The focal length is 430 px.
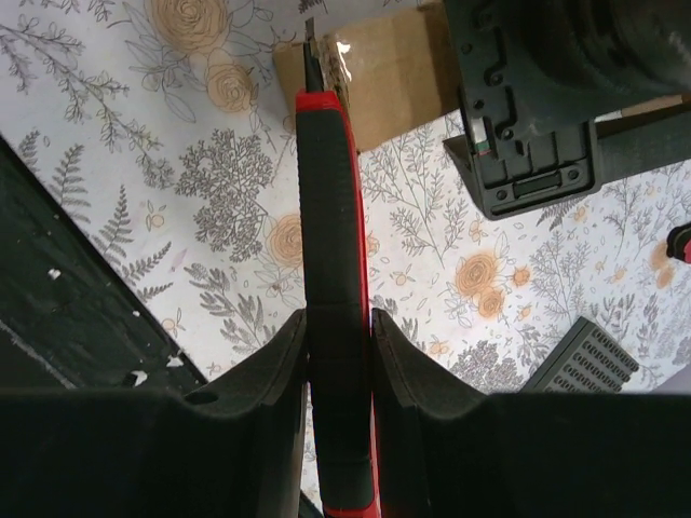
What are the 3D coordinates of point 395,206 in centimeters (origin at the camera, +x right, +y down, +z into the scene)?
(3.7, -4.3, 31.9)

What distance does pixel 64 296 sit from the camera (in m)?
0.257

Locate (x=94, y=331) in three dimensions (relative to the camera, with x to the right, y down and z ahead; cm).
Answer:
(-16.2, 4.4, 27.1)

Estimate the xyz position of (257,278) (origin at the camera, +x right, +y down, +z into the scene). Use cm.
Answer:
(-6.2, 1.1, 29.9)

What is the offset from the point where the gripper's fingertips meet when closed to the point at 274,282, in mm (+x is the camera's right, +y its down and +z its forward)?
(-50, -6, 155)

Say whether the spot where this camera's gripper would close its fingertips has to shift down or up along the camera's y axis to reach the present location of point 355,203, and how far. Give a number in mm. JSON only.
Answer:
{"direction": "up", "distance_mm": 36}

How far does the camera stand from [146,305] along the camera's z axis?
275 millimetres

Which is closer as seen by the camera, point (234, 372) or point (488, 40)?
point (234, 372)

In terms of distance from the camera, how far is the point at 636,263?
46.7cm

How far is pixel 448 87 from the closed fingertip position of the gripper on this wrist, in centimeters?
11.5

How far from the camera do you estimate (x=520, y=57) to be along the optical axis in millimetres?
147

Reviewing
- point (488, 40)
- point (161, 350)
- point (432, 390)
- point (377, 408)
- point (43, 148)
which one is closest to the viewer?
point (432, 390)

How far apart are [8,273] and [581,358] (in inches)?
19.92

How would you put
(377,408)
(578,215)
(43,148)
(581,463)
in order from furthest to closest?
(578,215), (43,148), (377,408), (581,463)

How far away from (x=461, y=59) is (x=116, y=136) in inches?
7.35

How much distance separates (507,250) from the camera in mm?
382

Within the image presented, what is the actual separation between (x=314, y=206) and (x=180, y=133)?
0.162 m

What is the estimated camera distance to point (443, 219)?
1.115ft

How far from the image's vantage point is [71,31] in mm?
207

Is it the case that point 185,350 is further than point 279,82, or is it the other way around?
point 185,350

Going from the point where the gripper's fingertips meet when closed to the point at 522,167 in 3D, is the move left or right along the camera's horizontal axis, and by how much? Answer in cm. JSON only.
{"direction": "right", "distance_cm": 7.5}

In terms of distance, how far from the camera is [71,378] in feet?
0.905

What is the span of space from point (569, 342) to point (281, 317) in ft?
1.075

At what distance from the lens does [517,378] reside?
465 mm

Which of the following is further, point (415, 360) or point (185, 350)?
point (185, 350)

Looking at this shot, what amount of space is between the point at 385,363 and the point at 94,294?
0.236 m

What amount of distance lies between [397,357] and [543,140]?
125 mm
